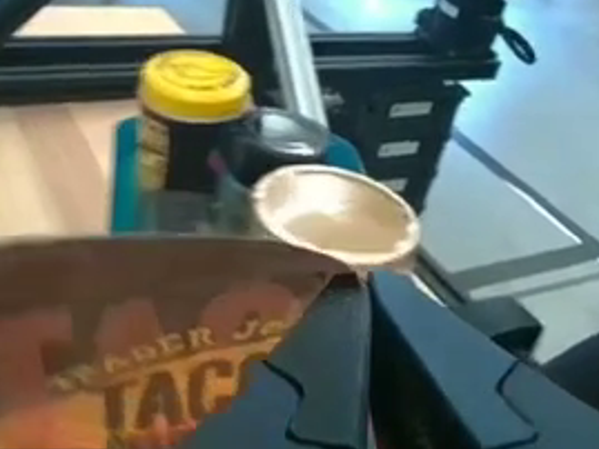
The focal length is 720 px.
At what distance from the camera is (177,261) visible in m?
0.100

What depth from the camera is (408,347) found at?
8.0cm

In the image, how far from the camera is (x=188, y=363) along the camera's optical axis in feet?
0.339

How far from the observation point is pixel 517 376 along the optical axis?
73 millimetres

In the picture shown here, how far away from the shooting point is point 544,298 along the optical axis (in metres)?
1.809

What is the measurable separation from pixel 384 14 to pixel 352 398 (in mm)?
3279

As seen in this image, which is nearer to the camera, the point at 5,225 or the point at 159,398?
the point at 159,398

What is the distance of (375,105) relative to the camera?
0.644 meters

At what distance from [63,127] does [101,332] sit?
40.8 cm

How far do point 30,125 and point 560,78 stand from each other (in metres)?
3.056

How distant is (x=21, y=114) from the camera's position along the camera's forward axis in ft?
1.584

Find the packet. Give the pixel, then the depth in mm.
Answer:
[114, 363], 102 mm

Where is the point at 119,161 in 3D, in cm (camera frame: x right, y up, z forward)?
(-8.5, 3.0, 34.1)

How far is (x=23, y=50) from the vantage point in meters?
0.524

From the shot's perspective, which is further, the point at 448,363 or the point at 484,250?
the point at 484,250

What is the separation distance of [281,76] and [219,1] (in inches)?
106.99

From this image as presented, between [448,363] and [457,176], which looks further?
[457,176]

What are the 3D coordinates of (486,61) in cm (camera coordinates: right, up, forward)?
(18.1, 15.8, 68.7)
